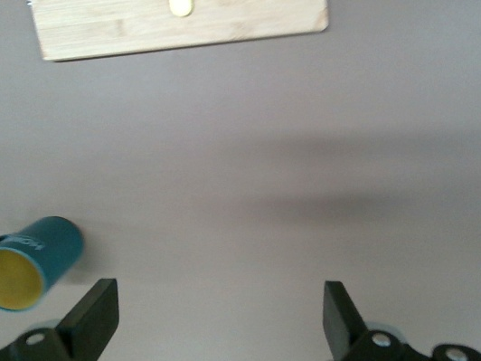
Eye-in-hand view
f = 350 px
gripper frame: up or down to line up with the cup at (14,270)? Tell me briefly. Move the gripper down.
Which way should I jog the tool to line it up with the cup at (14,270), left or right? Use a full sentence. Relative to the gripper, the cup at (14,270) is on the left.
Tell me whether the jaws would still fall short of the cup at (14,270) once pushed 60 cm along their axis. no
